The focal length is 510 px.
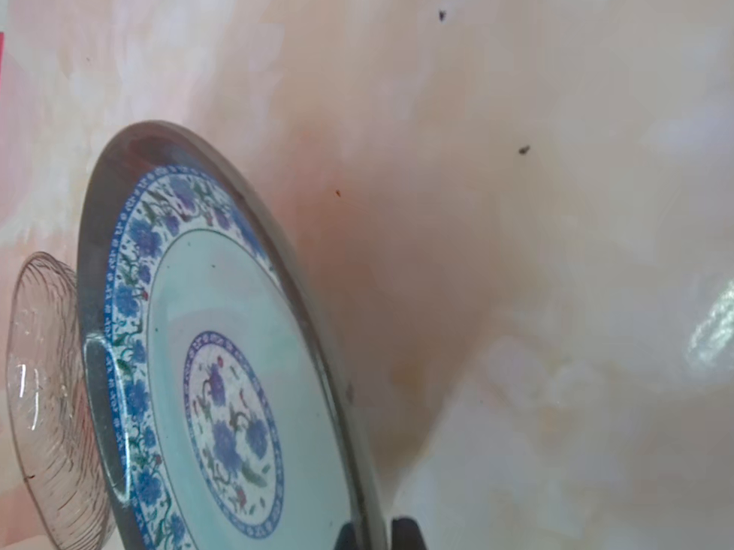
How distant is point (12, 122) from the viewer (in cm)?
34.9

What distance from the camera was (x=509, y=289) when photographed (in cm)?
12.0

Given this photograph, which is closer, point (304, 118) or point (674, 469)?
point (674, 469)

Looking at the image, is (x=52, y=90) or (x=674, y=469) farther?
(x=52, y=90)

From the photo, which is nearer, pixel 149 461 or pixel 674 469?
pixel 674 469

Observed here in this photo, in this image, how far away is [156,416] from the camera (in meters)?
0.17

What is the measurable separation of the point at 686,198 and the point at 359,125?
86mm

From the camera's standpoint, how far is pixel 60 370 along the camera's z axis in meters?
0.29

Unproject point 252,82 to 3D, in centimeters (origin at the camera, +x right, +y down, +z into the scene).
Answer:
(-4.0, -6.4, 17.8)

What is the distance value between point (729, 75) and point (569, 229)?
0.124ft

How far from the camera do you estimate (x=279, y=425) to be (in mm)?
124

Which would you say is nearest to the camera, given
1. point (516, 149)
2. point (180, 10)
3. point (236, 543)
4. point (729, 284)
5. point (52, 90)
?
point (729, 284)

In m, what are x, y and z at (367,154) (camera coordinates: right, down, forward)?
(0.000, -0.033, 0.146)

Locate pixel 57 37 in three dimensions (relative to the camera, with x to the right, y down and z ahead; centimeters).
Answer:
(-17.8, -12.8, 29.0)

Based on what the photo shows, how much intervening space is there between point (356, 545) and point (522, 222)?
7.3 cm

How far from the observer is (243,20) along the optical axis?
0.18 meters

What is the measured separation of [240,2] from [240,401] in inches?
5.18

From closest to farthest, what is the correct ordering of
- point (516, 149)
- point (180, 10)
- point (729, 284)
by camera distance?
point (729, 284) → point (516, 149) → point (180, 10)

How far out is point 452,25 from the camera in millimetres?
126

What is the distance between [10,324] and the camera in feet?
1.24

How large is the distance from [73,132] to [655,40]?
0.29 m

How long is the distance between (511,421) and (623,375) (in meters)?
0.03

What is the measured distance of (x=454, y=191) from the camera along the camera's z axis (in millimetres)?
128
